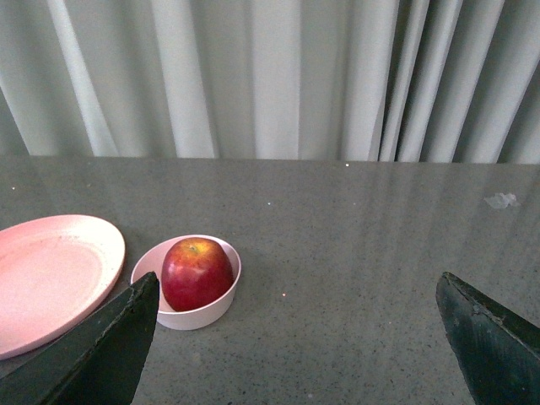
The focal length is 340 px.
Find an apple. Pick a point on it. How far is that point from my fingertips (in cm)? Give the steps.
Where the fingertips would meet: at (296, 282), depth ≈ 10.0 cm
Apple: at (197, 276), depth ≈ 34.8 cm
Ahead = object depth − fingertip depth = 34.8 − 10.0 = 24.8 cm
Right of the fingertips ≈ -8.3 cm
Down from the fingertips ≈ 5.0 cm
Straight-line distance = √(ahead² + right² + down²) = √(24.8² + (-8.3)² + 5.0²) = 26.6 cm
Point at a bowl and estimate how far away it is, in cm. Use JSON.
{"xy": [191, 320], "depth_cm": 35.1}
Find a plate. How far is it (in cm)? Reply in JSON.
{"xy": [61, 261], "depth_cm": 45.5}
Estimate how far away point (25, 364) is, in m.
0.065
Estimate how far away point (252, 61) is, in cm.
63.0
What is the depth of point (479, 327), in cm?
8.1
